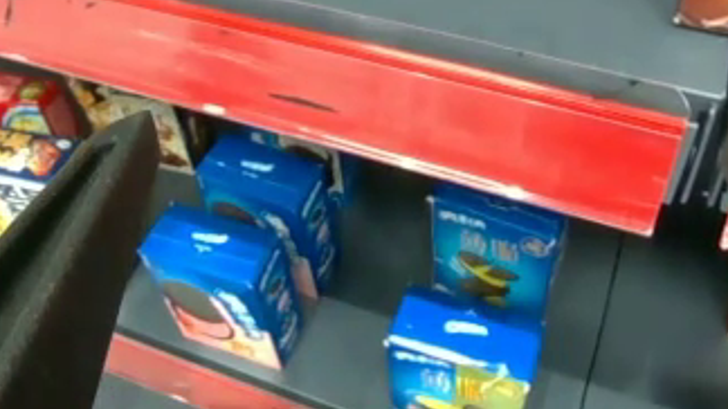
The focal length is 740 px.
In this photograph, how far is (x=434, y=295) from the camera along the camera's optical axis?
1.639ft

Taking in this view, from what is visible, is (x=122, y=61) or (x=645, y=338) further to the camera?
(x=645, y=338)

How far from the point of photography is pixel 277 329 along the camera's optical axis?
1.855ft

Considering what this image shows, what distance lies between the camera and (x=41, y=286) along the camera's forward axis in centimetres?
8.7

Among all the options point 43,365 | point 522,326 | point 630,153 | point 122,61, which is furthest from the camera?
point 522,326

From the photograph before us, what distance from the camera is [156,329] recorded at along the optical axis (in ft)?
2.029

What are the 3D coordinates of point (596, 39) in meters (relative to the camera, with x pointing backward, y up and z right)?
(-0.238, 0.054, 0.076)

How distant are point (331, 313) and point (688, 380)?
0.930 ft

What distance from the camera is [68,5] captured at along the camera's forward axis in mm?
286

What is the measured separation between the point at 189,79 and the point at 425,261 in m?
0.379

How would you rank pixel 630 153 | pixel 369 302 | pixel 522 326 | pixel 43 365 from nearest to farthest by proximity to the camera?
pixel 43 365 → pixel 630 153 → pixel 522 326 → pixel 369 302

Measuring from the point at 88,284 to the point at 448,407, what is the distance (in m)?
0.455

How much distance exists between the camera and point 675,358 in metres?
0.585

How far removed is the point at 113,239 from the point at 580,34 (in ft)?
0.596

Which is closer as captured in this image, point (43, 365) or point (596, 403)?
point (43, 365)

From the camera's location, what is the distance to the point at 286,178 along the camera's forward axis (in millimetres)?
548

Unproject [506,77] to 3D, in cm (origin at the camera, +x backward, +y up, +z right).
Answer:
(-23.2, 4.0, 4.5)

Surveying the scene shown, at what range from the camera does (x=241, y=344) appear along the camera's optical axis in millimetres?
586

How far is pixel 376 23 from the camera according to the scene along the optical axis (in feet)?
0.825

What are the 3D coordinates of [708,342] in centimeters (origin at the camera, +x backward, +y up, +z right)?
(-58.9, -11.0, 27.3)

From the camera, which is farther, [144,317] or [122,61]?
[144,317]

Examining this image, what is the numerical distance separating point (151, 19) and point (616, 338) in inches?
18.28

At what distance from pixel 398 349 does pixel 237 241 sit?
5.44 inches
